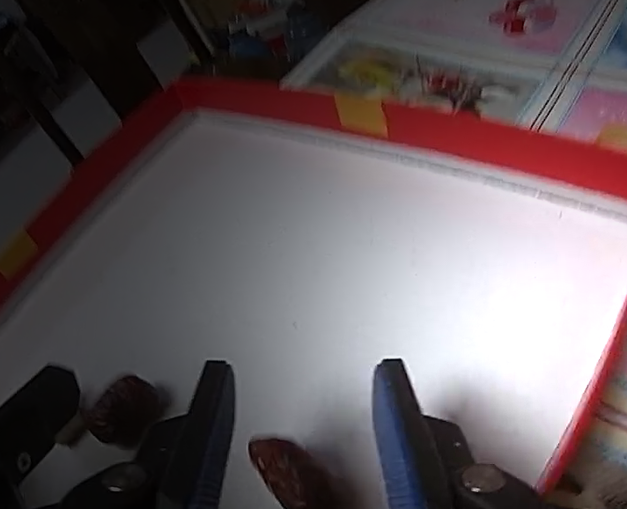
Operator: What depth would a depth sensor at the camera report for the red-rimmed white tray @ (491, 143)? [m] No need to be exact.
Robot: About 0.18 metres from the camera.
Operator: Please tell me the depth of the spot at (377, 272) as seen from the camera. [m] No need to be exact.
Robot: I'd say 0.19 metres.
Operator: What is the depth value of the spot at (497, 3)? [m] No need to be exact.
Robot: I'd say 0.29 metres.
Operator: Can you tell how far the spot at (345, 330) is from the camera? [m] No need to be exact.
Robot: The camera is 0.17 metres from the spot at (345, 330).
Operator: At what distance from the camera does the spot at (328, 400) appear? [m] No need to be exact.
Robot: The camera is 0.16 metres from the spot at (328, 400).
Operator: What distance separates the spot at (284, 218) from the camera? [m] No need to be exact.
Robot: Roughly 0.22 metres from the viewpoint.
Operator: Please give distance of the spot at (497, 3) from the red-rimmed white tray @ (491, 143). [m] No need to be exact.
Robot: Best guess: 0.16 metres.
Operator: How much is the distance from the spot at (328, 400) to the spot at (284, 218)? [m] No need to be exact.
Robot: About 0.08 metres, straight-line.
